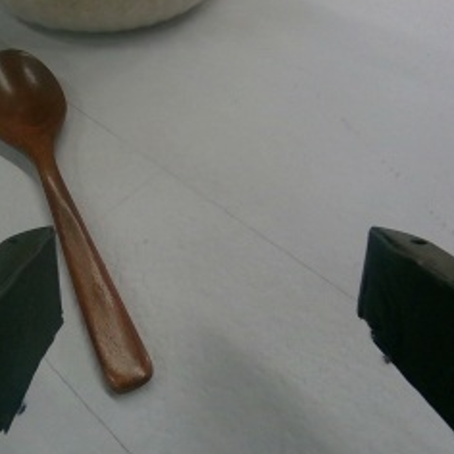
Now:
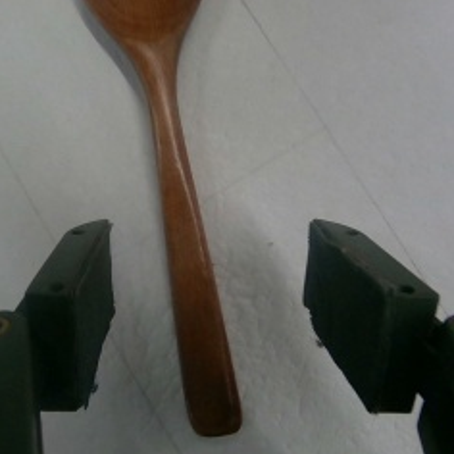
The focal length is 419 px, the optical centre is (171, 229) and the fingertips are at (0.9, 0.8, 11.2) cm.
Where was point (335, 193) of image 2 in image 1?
[182, 203]
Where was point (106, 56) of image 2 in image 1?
[7, 161]
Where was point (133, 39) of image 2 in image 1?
[22, 140]
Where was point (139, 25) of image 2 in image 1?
[26, 134]
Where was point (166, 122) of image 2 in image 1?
[53, 183]
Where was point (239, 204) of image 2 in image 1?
[116, 223]
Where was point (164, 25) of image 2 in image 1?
[41, 131]
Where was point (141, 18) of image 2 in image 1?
[26, 130]
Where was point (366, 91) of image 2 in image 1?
[184, 146]
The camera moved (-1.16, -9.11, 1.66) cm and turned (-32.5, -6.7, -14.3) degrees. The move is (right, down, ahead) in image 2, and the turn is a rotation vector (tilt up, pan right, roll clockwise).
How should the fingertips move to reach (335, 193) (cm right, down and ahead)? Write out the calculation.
In image 1: (182, 203)
Lens distortion: small
Without the rotation = (182, 203) rotated by (32.5, 6.7, 14.3) degrees = (284, -63)
Shift in y = -63 - 193 = -256 px
Pixels from centre = -63 - 229 = -292 px
Depth = (focal length · move down - pixels from centre · move ahead) / shift = (419 · (-9.11) - (-292) · 1.66) / (-256) = (-3817.09 - (-484.72)) / (-256) = -3332.37 / (-256) = 13.0 cm
Right of the camera = (x - centre x) · depth / focal length = (335 - 171) · 13.0 / 419 = 5.1 cm
Down from the camera = (y - centre y) · depth / focal length = (193 - 229) · 13.0 / 419 = -1.1 cm
From the fingertips = (right, down, depth) - fingertips = (5.1, -1.1, 13.0) - (0.9, 0.8, 11.2) = (4.2, -1.9, 1.8) cm
Is that point where the fingertips would close? no
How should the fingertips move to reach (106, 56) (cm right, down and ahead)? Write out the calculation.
In image 1: (7, 161)
Lens distortion: small
Without the rotation = (7, 161) rotated by (32.5, 6.7, 14.3) degrees = (80, -183)
Shift in y = -183 - 56 = -239 px
Pixels from centre = -183 - 229 = -412 px
Depth = (focal length · move down - pixels from centre · move ahead) / shift = (419 · (-9.11) - (-412) · 1.66) / (-239) = (-3817.09 - (-683.92)) / (-239) = -3133.17 / (-239) = 13.1 cm
Right of the camera = (x - centre x) · depth / focal length = (106 - 171) · 13.1 / 419 = -2.0 cm
Down from the camera = (y - centre y) · depth / focal length = (56 - 229) · 13.1 / 419 = -5.4 cm
From the fingertips = (right, down, depth) - fingertips = (-2.0, -5.4, 13.1) - (0.9, 0.8, 11.2) = (-2.9, -6.2, 1.9) cm
Is that point where the fingertips would close? no
